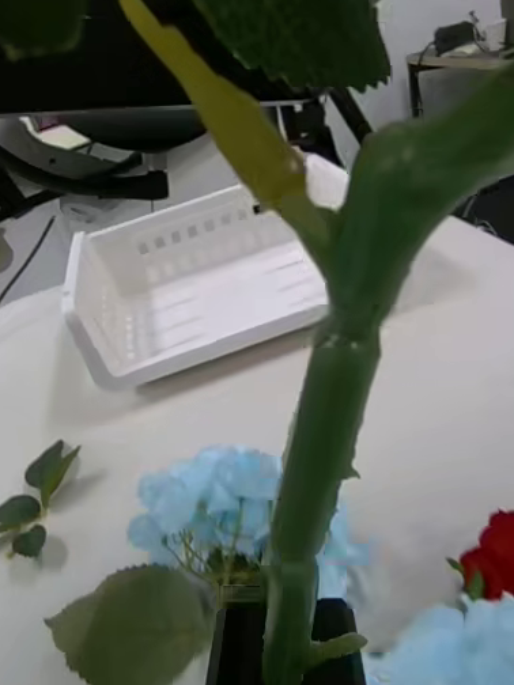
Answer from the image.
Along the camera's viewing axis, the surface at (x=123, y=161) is 23.3 cm out.
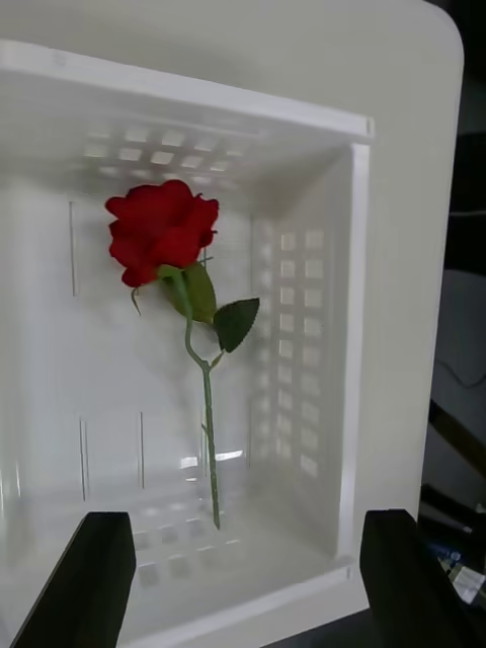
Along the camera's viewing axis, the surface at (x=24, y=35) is 29.2 cm out.
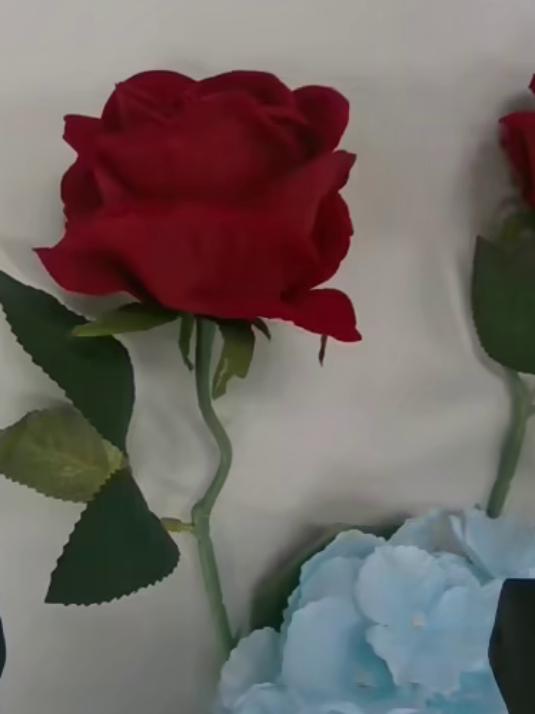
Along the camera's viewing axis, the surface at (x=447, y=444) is 25.4 cm out.
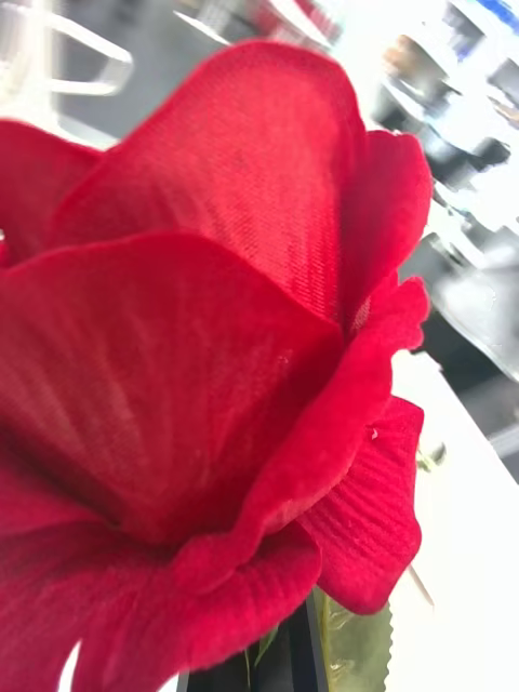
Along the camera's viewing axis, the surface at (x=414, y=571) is 59.4 cm out.
